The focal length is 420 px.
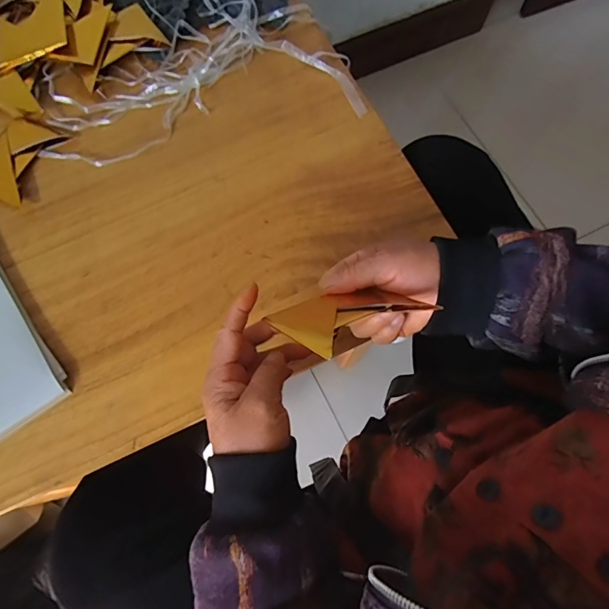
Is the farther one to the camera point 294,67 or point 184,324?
point 294,67

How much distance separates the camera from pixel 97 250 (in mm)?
406

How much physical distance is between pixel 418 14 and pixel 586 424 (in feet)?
3.417

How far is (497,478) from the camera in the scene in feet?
0.794

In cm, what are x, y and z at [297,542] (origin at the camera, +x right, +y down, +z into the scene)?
(-0.4, 14.2, 24.6)

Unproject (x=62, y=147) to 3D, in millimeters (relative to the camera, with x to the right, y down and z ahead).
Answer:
(-257, -166, 438)

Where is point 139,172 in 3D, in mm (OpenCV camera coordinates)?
(-170, -136, 431)

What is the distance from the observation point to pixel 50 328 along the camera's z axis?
0.379 meters

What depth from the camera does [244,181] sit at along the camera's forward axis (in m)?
0.434

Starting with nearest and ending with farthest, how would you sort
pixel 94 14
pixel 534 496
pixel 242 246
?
pixel 534 496 → pixel 242 246 → pixel 94 14

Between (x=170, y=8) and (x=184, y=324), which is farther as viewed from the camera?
(x=170, y=8)

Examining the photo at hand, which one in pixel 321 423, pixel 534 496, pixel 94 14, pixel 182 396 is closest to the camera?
pixel 534 496

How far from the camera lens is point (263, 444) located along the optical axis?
25.1cm

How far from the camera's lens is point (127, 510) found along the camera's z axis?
1.362 ft

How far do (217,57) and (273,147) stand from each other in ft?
0.415

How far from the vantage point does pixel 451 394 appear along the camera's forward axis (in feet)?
1.271

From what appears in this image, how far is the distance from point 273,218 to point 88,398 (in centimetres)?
24.0

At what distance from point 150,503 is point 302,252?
12.27 inches

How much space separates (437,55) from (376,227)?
968 mm

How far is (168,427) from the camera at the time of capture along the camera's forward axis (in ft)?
1.171

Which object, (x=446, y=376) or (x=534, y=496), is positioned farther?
(x=446, y=376)

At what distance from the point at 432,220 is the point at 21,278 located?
0.405 meters

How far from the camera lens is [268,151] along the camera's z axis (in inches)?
17.57
